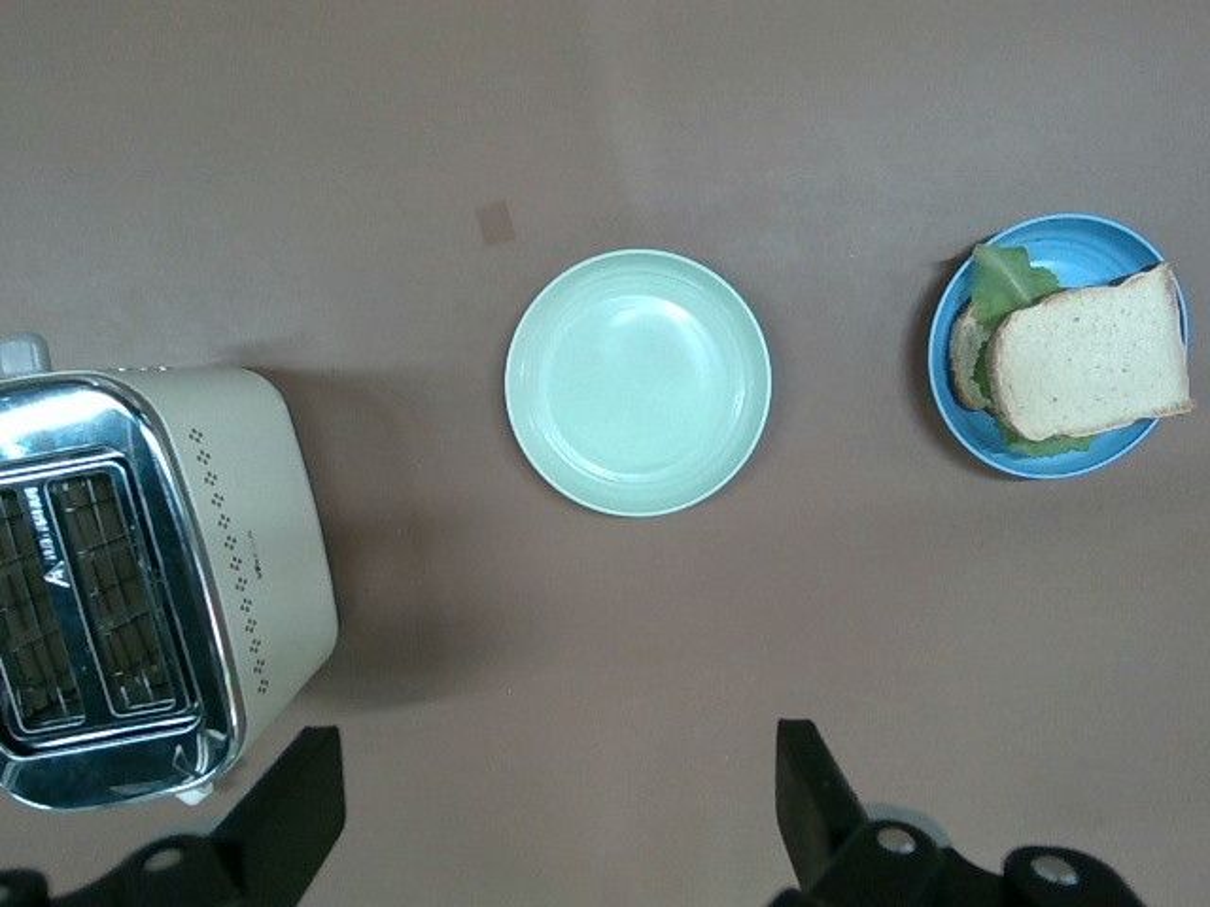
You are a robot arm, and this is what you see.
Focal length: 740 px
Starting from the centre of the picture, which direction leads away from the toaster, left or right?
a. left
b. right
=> b. right
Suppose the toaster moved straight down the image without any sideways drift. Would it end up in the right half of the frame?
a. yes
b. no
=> b. no
